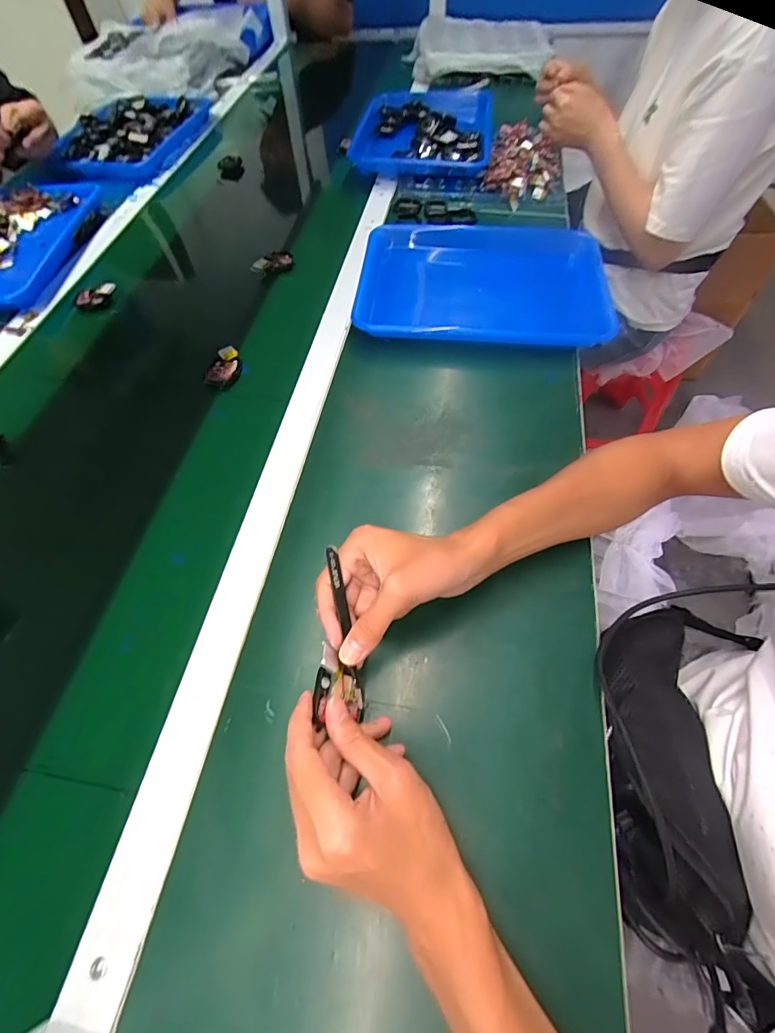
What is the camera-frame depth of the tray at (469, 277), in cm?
61.6
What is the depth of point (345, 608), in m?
0.325
